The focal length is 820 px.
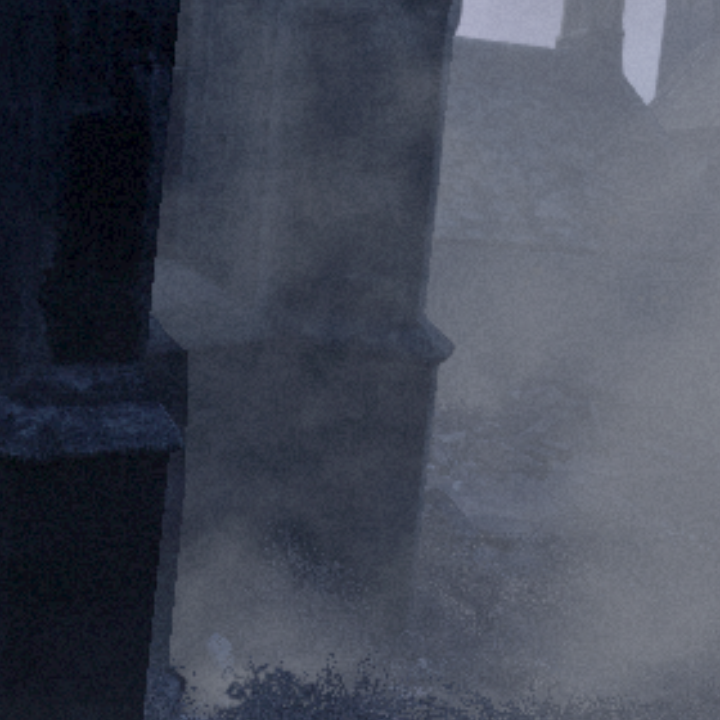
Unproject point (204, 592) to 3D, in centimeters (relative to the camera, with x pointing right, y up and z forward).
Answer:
(-105, -146, 555)

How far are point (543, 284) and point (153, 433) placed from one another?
18.7m

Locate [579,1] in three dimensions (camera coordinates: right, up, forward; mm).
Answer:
(7238, 12055, 27059)

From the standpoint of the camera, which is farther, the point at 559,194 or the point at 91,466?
the point at 559,194

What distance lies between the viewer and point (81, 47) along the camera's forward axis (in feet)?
9.31

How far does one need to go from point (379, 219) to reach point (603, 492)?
6.49 metres

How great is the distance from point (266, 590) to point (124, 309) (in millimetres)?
3384

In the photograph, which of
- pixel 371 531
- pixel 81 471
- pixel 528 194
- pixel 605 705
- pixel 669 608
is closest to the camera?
pixel 81 471

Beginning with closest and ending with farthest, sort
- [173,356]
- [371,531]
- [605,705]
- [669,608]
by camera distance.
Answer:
[173,356] → [605,705] → [371,531] → [669,608]

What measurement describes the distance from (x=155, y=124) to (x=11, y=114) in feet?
2.03

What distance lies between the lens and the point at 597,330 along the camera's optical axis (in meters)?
21.7

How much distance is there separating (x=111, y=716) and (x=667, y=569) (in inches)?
236

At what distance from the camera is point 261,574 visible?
6.08 metres

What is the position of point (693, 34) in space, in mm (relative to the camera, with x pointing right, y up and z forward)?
(13349, 13389, 33781)

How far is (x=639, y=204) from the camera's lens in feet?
74.5

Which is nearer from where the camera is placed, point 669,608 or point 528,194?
point 669,608

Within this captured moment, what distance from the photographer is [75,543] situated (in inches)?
124

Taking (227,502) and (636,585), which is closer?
(227,502)

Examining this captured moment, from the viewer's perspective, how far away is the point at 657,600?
7386 mm

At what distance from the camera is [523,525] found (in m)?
9.59

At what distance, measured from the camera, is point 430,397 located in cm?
622

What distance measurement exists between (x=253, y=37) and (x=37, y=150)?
9.56 feet

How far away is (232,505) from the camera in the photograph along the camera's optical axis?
568cm
